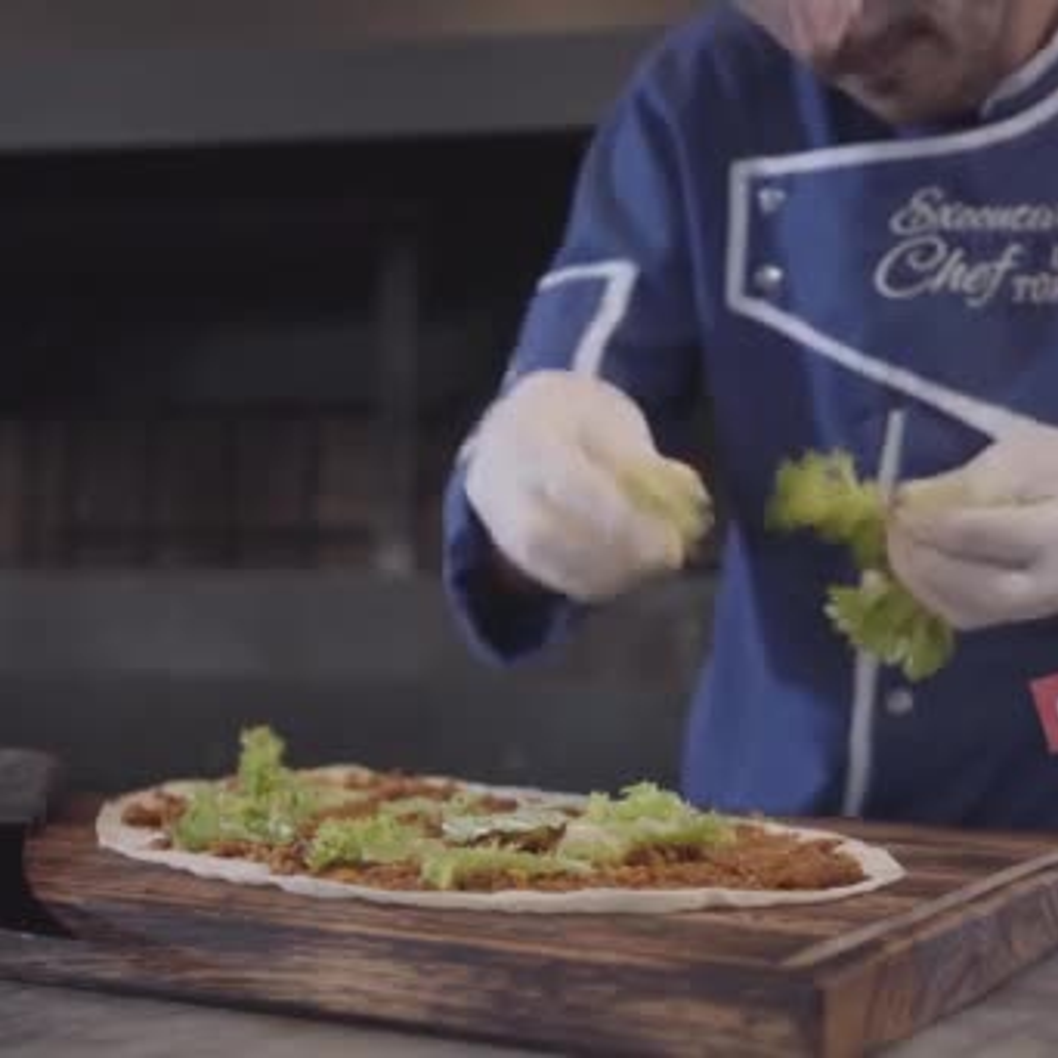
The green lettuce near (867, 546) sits 147 cm from the camera.
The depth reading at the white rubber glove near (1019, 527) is 139 cm.
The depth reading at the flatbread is 119 cm.
